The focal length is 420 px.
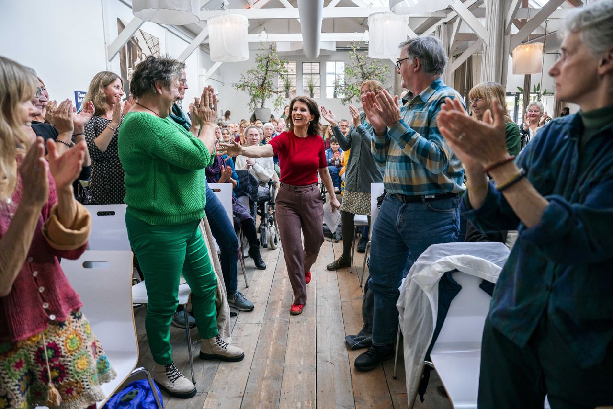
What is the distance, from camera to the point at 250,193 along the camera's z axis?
13.7 feet

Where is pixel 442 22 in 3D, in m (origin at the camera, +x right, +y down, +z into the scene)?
(2.71, -3.63, 8.46)

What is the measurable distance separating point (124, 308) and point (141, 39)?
6.90 m

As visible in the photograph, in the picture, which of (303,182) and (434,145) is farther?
(303,182)

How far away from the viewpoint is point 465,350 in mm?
1716

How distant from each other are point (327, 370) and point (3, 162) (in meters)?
1.88

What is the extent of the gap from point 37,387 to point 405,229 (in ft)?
5.01

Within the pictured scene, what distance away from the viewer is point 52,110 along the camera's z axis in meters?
2.17

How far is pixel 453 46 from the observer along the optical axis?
343 inches

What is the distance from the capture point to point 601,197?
2.75 ft

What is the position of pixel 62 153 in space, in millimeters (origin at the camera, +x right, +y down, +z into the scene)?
(-567, -117, 986)

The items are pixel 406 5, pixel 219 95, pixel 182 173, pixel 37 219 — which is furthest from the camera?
pixel 219 95

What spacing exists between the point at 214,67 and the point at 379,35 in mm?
6901

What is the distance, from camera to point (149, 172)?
6.10 ft

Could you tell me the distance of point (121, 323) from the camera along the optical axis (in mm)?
1738

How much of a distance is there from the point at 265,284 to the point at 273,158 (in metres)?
2.19

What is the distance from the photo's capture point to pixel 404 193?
6.54 ft

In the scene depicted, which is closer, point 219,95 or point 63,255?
point 63,255

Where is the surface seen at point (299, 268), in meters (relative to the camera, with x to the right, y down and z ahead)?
(-0.05, 0.46, 3.06)

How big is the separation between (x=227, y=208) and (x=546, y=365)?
253 cm

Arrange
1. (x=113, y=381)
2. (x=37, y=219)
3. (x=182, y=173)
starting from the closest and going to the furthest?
(x=37, y=219), (x=113, y=381), (x=182, y=173)

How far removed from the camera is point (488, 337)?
111 cm
